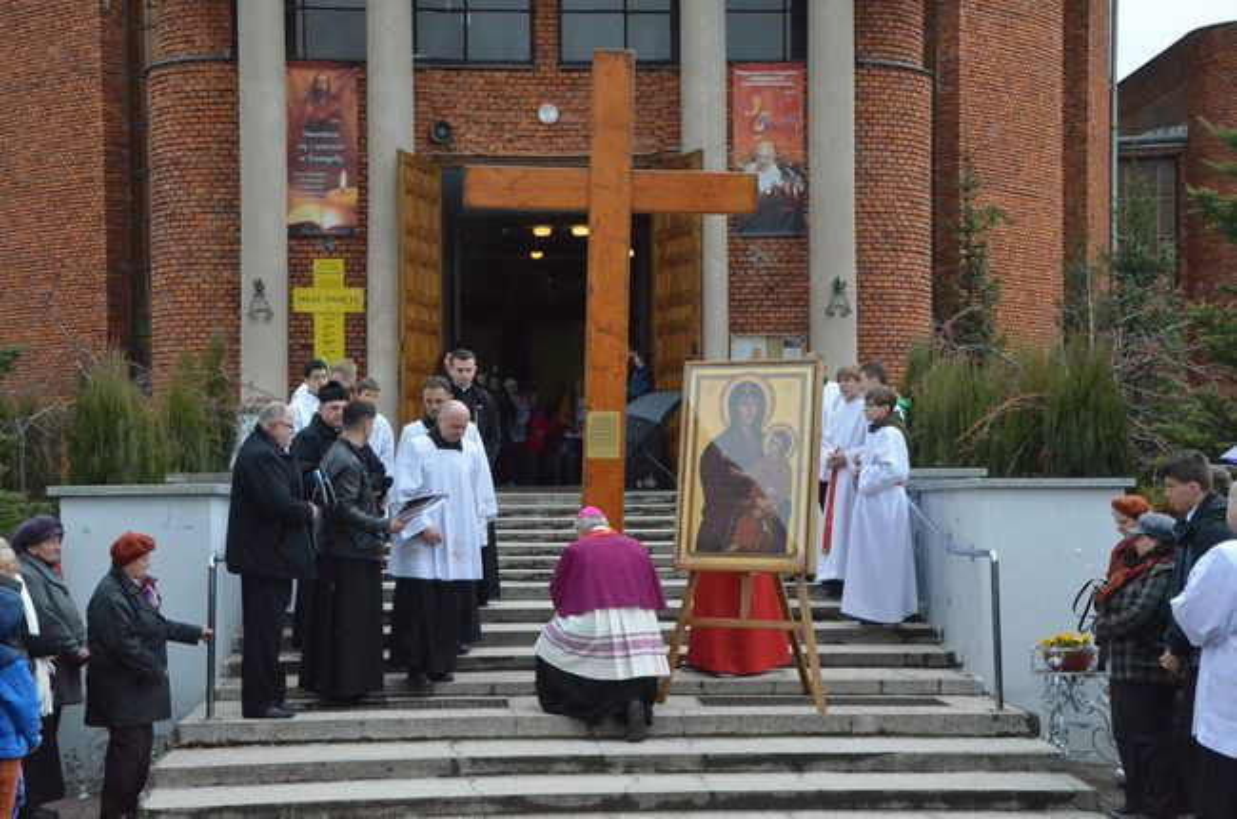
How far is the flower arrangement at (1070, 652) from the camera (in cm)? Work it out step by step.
Edges: (1039, 652), (1095, 652)
Real span ≈ 35.4 cm
Span in pixels = 1095 - 1039 = 56 px
Focal length ≈ 1720 px
Depth = focal length × real span / span in pixels = 1720 × 35.4 / 56 = 1087.3 cm
